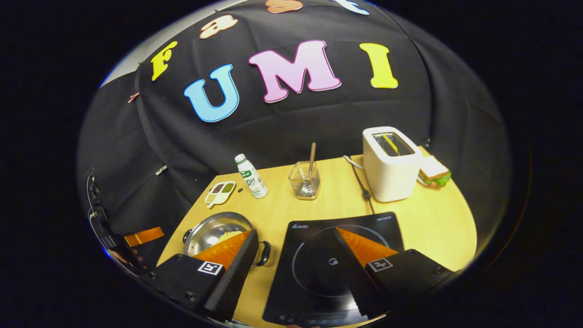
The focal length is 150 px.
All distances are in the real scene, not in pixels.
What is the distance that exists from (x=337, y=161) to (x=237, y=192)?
0.480m

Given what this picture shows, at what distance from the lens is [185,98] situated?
57.5cm

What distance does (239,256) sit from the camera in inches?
3.50

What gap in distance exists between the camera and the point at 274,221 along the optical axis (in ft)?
1.454

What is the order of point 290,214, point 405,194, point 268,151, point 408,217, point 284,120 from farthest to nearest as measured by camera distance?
point 268,151 → point 284,120 → point 290,214 → point 405,194 → point 408,217

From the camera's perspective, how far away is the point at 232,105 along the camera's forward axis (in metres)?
0.641

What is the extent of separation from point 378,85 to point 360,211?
660mm

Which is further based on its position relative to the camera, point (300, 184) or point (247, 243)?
point (300, 184)

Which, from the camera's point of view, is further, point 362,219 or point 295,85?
point 295,85

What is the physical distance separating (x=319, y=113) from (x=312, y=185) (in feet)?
1.365

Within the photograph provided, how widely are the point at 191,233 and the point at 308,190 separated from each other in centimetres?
43.3

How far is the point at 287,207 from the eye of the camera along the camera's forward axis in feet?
1.583

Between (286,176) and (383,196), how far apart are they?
40.9cm

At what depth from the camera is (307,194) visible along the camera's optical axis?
0.475m

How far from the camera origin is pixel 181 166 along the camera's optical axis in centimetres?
76.1

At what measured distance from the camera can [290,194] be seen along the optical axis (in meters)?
0.537

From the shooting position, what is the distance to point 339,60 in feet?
1.560

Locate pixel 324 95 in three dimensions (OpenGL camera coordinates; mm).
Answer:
(148, 380, -601)

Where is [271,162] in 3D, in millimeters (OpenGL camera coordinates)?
(-121, 32, -856)

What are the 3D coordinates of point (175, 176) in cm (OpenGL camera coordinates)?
(-79.3, -6.4, -76.5)

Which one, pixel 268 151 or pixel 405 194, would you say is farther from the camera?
pixel 268 151

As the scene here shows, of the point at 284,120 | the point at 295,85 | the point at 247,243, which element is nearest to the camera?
the point at 247,243

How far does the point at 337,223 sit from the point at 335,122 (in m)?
0.554
